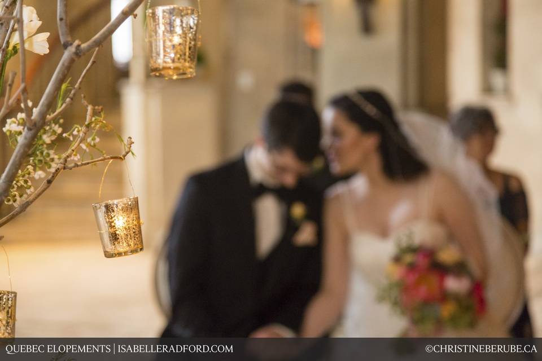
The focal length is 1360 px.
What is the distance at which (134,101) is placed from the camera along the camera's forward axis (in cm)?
1767

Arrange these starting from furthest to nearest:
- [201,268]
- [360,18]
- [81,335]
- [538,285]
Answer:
[360,18] > [538,285] > [81,335] > [201,268]

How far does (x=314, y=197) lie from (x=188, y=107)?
1209 centimetres

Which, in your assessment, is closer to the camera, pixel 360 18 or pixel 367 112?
pixel 367 112

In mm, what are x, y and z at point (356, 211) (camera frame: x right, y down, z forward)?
(370, 133, 5884)

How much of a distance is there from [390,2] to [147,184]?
14.4 feet

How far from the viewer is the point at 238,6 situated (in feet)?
63.7

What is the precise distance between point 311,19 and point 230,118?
73.1 inches

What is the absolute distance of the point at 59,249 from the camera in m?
16.8

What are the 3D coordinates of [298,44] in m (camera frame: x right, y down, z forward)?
(0.40, -2.01, 20.04)

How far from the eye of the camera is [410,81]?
15434 mm

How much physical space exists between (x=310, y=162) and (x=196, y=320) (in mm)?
858

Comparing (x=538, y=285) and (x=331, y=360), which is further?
(x=538, y=285)

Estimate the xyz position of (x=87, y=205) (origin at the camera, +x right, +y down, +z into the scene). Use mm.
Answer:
(-2551, 342, 18929)

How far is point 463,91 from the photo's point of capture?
53.4 ft

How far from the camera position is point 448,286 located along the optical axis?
15.0 ft

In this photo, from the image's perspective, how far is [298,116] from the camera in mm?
5117

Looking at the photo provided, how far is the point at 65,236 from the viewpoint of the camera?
17.9 m

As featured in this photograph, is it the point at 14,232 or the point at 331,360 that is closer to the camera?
the point at 331,360

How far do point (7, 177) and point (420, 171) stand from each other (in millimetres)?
4136

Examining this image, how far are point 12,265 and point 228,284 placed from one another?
1004 centimetres

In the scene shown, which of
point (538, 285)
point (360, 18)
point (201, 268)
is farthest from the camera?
point (360, 18)

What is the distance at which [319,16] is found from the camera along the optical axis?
20.1 meters
